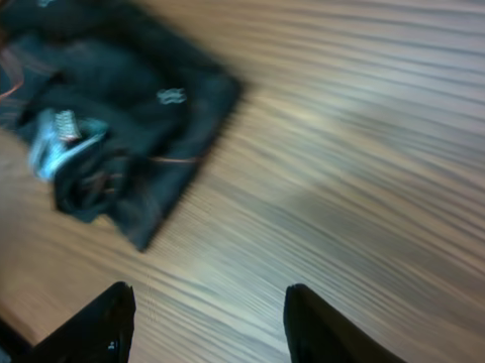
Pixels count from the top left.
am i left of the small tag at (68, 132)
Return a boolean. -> false
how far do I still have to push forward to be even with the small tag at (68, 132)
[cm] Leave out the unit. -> 17.8
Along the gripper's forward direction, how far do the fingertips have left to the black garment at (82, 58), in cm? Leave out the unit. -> 19.4
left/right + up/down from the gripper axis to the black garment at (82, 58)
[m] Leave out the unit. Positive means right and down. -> [-0.098, -0.052]
